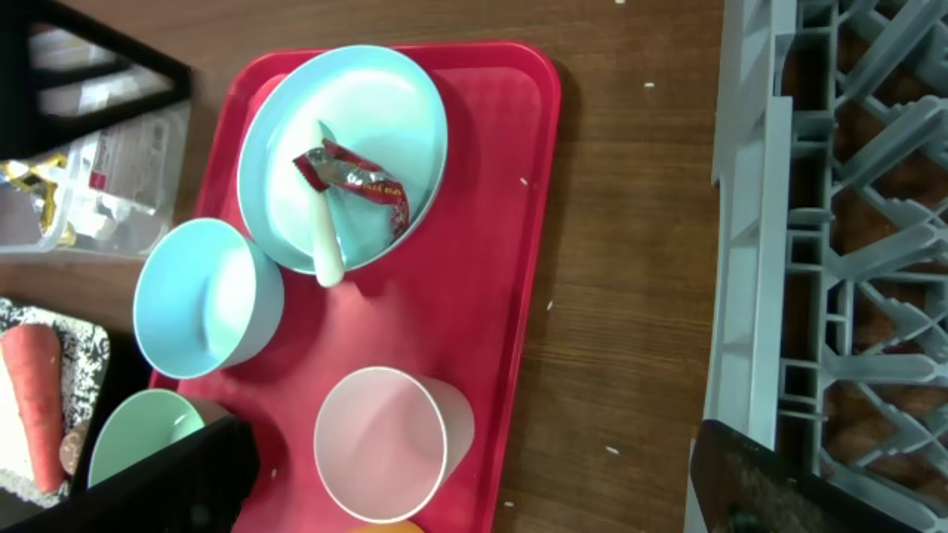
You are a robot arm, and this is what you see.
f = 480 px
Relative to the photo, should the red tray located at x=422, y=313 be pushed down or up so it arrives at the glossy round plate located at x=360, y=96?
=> up
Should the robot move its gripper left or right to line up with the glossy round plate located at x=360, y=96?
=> left
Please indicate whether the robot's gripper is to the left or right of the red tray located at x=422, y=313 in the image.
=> right
